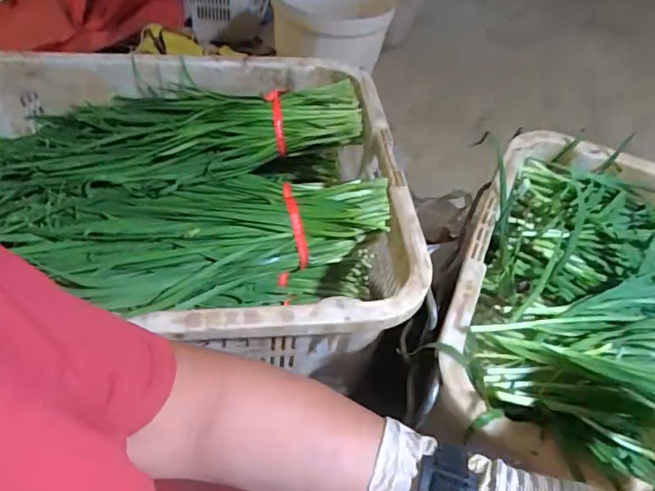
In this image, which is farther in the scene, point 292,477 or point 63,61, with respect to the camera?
point 63,61

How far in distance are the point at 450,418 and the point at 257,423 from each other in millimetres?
199

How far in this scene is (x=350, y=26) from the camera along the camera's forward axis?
106.7cm

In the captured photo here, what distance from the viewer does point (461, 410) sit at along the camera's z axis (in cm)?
44.6

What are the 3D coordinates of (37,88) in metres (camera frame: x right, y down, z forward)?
(-0.425, -0.230, 0.704)

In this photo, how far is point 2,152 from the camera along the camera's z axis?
26.66 inches

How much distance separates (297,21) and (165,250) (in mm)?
699

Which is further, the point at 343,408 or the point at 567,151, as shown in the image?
the point at 567,151

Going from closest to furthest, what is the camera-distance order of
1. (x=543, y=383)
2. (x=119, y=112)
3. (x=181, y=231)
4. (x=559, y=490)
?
1. (x=559, y=490)
2. (x=543, y=383)
3. (x=181, y=231)
4. (x=119, y=112)

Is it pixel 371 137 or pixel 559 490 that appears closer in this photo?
pixel 559 490

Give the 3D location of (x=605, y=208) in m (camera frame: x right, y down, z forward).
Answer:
(0.365, -0.049, 0.665)

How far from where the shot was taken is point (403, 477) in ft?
1.065

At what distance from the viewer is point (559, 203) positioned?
0.660 meters

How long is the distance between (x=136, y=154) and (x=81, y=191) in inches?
3.57

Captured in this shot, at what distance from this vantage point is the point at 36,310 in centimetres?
23.8

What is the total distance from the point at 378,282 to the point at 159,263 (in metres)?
0.262

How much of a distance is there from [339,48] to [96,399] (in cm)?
102.1

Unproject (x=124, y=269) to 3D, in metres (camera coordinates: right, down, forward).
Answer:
(-0.220, 0.026, 0.530)

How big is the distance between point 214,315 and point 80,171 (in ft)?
1.084

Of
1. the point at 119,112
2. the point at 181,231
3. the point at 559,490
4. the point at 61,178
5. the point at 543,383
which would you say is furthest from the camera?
the point at 119,112

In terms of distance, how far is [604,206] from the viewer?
0.671 m

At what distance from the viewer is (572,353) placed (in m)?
0.486

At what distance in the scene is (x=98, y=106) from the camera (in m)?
0.709
